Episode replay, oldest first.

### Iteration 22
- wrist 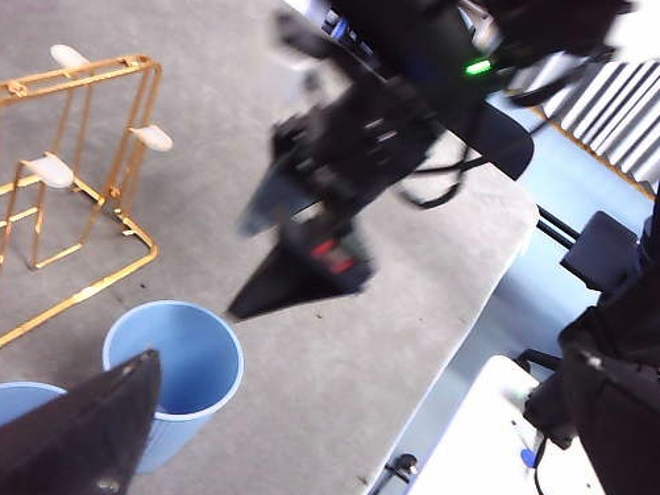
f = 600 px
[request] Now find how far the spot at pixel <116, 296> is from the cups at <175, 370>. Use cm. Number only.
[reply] 11.3
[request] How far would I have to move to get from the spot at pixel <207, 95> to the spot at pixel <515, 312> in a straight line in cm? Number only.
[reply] 155.2
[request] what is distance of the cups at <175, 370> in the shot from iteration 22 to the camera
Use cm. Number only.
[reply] 43.4
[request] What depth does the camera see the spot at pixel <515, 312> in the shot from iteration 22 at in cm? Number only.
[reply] 202.8

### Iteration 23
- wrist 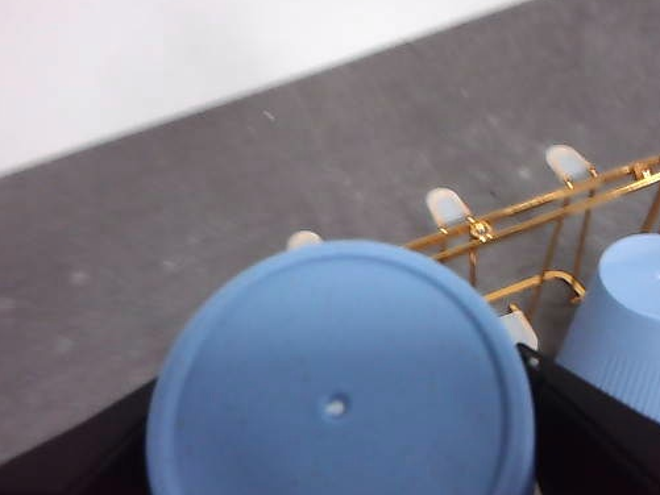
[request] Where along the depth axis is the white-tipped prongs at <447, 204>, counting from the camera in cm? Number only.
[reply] 33.5
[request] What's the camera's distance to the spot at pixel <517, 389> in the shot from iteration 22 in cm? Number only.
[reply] 62.8
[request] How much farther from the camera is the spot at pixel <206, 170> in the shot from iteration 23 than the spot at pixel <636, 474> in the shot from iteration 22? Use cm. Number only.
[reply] 52.6

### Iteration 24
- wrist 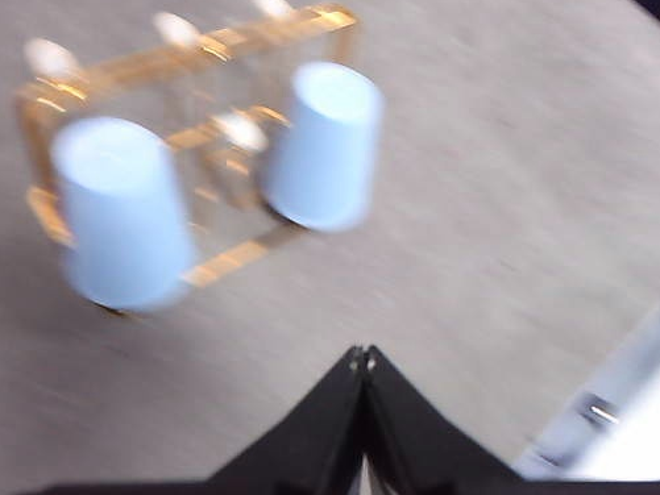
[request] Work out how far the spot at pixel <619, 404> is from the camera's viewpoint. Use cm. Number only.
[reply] 50.8
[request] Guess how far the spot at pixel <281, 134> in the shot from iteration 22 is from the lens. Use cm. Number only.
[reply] 36.5
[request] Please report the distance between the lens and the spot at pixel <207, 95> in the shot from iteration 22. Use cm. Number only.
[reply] 75.9
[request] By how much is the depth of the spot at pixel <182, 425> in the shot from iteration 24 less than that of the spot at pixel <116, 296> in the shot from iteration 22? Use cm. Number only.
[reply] 7.9
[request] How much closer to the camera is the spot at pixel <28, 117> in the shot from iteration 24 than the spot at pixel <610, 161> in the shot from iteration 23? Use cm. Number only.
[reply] 18.7
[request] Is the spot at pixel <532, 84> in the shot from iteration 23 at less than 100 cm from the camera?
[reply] yes
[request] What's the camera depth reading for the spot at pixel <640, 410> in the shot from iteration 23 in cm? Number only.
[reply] 31.3
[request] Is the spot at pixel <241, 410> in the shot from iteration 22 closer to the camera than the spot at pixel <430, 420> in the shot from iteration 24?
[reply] no
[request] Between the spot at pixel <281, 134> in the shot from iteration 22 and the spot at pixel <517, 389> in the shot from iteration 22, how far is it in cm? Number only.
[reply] 41.2
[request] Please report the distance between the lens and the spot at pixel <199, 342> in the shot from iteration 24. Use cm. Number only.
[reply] 46.5
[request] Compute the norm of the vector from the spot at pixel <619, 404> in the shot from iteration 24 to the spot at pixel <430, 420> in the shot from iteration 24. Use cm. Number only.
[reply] 48.8
